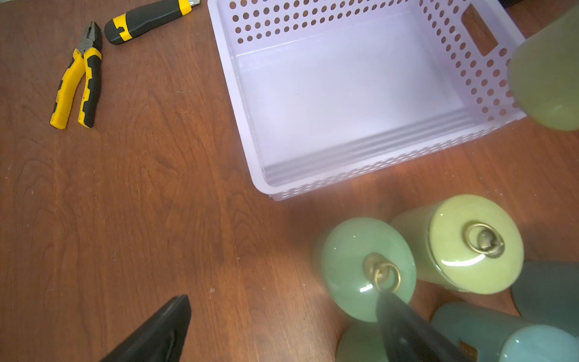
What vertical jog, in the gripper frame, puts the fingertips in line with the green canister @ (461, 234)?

You'd move 22mm down.

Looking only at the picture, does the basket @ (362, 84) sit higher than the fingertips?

Yes.

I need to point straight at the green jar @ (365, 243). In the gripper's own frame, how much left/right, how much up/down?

It's 66mm to the right and 28mm down.

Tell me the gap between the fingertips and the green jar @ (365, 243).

The green jar @ (365, 243) is 99mm away.

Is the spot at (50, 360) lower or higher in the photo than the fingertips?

The spot at (50, 360) is lower in the photo.

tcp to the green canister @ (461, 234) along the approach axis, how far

Around 72mm forward.

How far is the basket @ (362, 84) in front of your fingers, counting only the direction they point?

282mm forward.

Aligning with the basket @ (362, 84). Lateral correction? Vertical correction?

Move 120mm to the right and 77mm up.

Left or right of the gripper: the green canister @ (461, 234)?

Right!

